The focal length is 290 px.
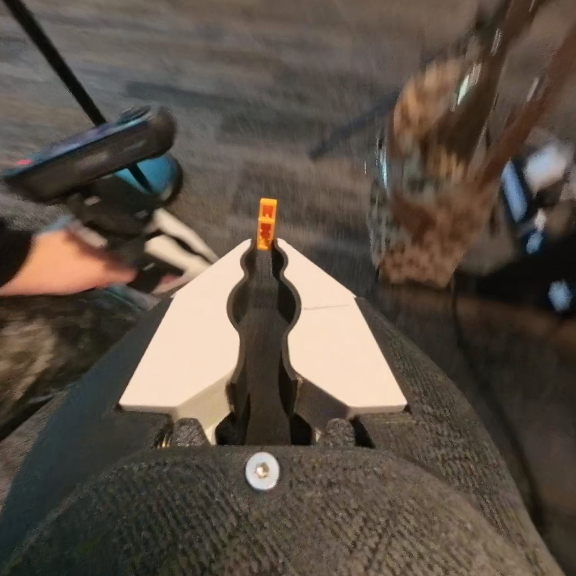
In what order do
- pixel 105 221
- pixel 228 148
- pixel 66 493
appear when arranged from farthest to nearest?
pixel 228 148 > pixel 105 221 > pixel 66 493

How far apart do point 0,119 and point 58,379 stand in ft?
4.068

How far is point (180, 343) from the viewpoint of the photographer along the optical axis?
0.079 m

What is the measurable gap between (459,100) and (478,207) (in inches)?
6.30

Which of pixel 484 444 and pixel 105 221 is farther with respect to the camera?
pixel 105 221

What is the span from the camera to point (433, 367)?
0.254 feet

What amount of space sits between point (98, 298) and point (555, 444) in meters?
0.943

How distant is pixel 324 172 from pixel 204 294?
88.6 cm

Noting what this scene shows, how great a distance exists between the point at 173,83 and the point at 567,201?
4.189 ft

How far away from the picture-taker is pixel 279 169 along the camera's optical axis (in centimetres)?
88.9

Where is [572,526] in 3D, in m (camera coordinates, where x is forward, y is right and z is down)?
(0.670, 0.565, 0.472)

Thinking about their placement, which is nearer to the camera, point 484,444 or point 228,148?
point 484,444

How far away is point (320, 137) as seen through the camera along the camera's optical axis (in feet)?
3.045

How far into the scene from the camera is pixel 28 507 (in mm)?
48

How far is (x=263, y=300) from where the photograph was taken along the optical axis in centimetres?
77.4

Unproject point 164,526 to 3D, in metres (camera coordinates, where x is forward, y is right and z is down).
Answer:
(0.045, -0.019, 0.036)

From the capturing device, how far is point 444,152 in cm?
44.5

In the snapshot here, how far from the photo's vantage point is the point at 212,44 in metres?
1.035

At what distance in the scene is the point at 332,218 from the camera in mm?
849

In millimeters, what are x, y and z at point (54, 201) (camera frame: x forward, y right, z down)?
(199, -173, -65)

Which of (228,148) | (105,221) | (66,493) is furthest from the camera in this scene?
(228,148)

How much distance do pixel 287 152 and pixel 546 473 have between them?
101.3cm
